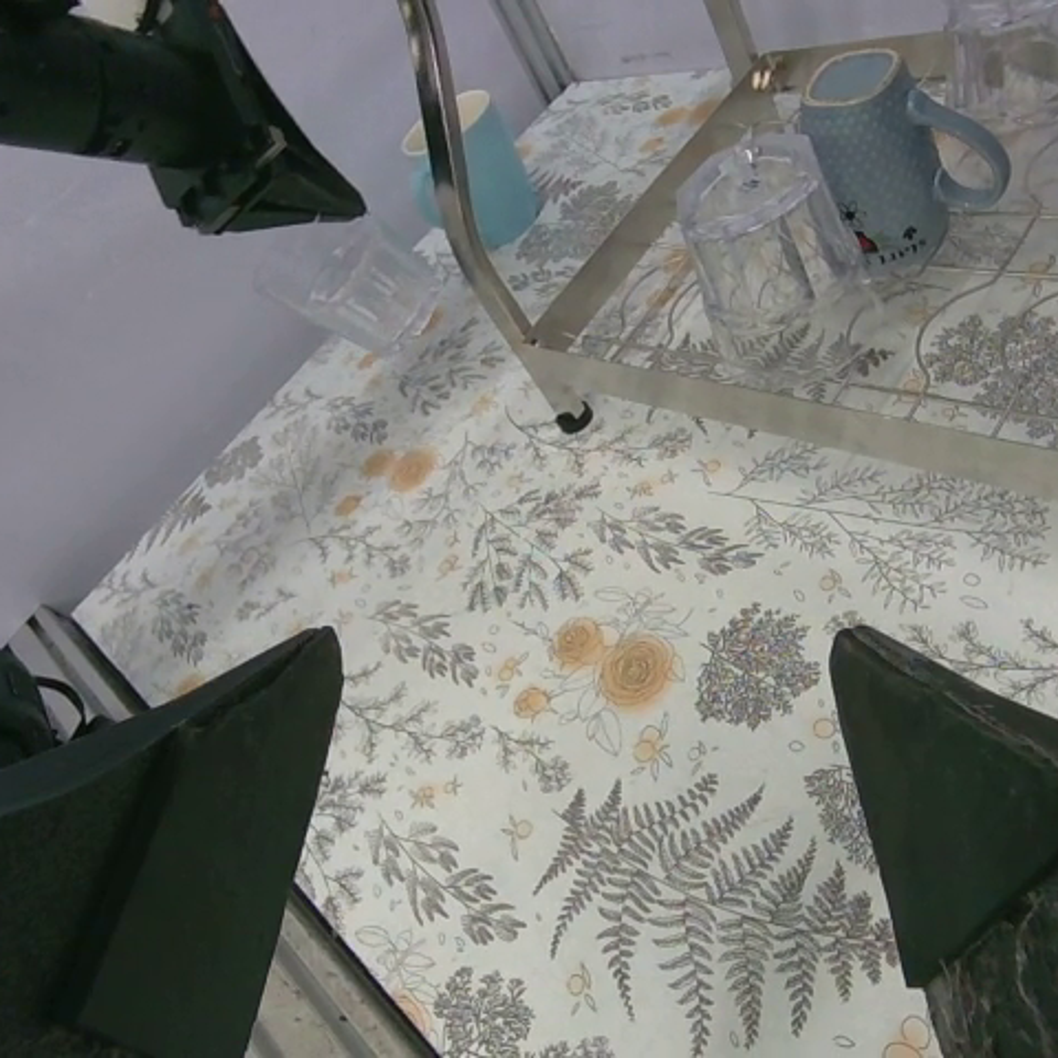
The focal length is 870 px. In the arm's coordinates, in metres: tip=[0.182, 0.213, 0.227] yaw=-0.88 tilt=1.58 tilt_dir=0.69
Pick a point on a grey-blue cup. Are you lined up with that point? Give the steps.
Grey-blue cup: pixel (865, 115)
Spot straight below the gripper: (876, 961)
Offset right in the image ≈ 0.088 m
Offset up in the image ≈ 0.312 m
Image right, in the arm's axes = (cos(yaw), sin(yaw)) = (cos(-0.88), sin(-0.88)) = (0.637, -0.771)
Image up, in the arm's axes = (-sin(yaw), cos(yaw)) = (0.771, 0.637)
Move = offset right × image right + offset up × image up = 0.088 × (0.637, -0.771) + 0.312 × (0.771, 0.637) = (0.297, 0.131) m
Goal = tip + move = (0.182, 0.213) + (0.297, 0.131) = (0.479, 0.344) m
Length of the move = √(0.297² + 0.131²) = 0.325 m
Lined up (within 0.02 m)? 0.325 ≥ 0.02, so no
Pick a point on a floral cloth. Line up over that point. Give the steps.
Floral cloth: pixel (587, 843)
Spot straight below the gripper: (876, 961)
Offset right in the image ≈ -0.112 m
Offset up in the image ≈ 0.060 m
Image right, in the arm's axes = (cos(yaw), sin(yaw)) = (cos(-0.88), sin(-0.88)) = (0.637, -0.771)
Image up, in the arm's axes = (-sin(yaw), cos(yaw)) = (0.771, 0.637)
Move = offset right × image right + offset up × image up = -0.112 × (0.637, -0.771) + 0.060 × (0.771, 0.637) = (-0.025, 0.125) m
Goal = tip + move = (0.182, 0.213) + (-0.025, 0.125) = (0.157, 0.338) m
Length of the move = √((-0.025)² + 0.125²) = 0.127 m
Lined up before the move (within 0.02 m)? 0.127 ≥ 0.02, so no
